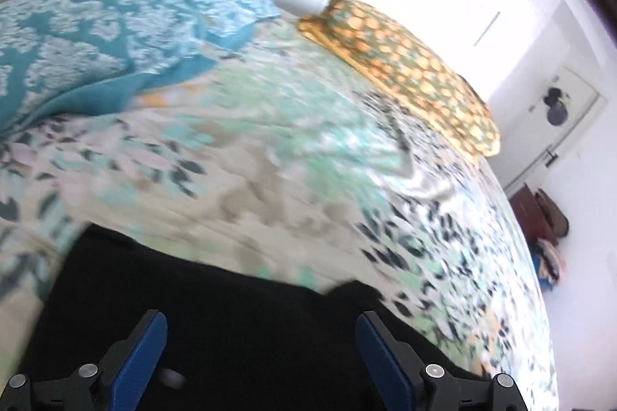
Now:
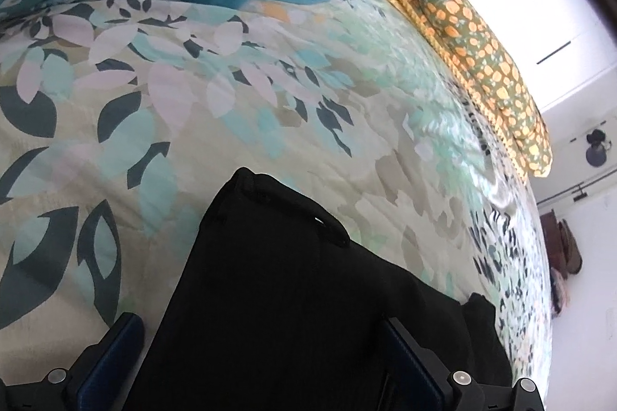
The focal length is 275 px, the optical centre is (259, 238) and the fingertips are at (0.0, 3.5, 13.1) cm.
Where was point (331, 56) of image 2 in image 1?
[195, 123]
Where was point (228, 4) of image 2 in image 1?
[114, 110]
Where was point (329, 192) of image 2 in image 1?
[164, 226]
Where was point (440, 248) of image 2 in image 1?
[294, 247]
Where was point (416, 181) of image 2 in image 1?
[272, 199]
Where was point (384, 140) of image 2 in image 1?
[239, 176]
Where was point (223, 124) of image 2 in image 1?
[100, 199]
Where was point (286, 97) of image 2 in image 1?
[145, 170]
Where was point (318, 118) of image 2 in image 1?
[169, 178]
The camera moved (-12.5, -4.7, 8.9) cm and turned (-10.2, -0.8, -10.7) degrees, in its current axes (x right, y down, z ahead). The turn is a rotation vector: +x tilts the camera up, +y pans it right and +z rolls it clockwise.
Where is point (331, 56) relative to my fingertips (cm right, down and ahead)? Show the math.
Match in image 1: (195, 123)
Lens distortion: too large to triangulate
Estimated depth ~ 23.9 cm
Right of the camera ~ 7.8 cm
Down from the camera ~ -19.5 cm
From the fingertips = (right, down, depth) - fingertips = (7.8, -19.5, 23.9) - (0.0, 3.5, 13.1) = (7.8, -23.0, 10.8) cm
Between the fingers? no
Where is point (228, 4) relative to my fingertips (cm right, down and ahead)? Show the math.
Match in image 1: (114, 110)
Lens distortion: too large to triangulate
Estimated depth ~ 18.3 cm
Right of the camera ~ -2.9 cm
Down from the camera ~ -21.6 cm
From the fingertips = (right, down, depth) - fingertips = (-2.9, -21.6, 18.3) - (0.0, 3.5, 13.1) = (-2.9, -25.1, 5.2) cm
Between the fingers? no
